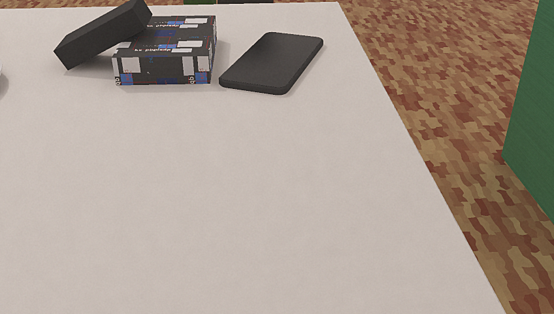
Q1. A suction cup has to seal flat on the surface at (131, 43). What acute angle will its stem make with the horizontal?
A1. 90°

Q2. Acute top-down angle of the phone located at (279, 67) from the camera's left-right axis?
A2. 71°

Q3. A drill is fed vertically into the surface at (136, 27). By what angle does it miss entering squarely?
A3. 90°

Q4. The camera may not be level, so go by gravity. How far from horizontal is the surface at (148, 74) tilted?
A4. 90°

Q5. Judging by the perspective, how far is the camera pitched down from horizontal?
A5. 32°

